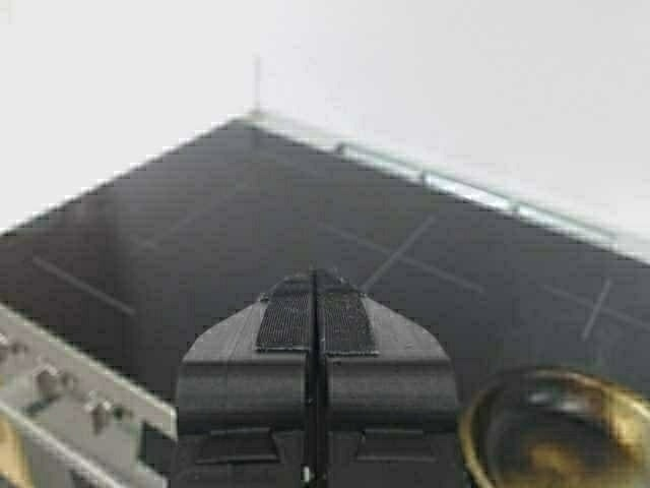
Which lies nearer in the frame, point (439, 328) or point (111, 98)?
point (439, 328)

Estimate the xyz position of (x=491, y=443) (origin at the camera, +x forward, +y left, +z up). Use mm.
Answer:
(644, -156, -169)

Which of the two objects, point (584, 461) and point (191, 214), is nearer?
point (584, 461)

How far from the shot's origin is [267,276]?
799mm

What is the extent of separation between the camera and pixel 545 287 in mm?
839

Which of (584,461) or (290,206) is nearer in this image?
(584,461)

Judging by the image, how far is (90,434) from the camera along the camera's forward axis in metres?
0.682

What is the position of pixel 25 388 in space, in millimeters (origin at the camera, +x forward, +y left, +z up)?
(747, 333, -136)

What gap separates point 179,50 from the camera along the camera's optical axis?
1.093 m

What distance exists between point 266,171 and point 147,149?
224mm

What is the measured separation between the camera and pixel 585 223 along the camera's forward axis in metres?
0.932

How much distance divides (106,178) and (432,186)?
0.473 metres

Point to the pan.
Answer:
(554, 428)

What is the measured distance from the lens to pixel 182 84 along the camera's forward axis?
112.2cm

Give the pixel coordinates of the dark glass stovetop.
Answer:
(305, 223)

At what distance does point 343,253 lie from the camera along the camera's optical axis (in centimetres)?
85.3

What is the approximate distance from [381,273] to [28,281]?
404 millimetres

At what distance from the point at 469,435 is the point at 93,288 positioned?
0.430 m

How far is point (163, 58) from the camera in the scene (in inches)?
43.81
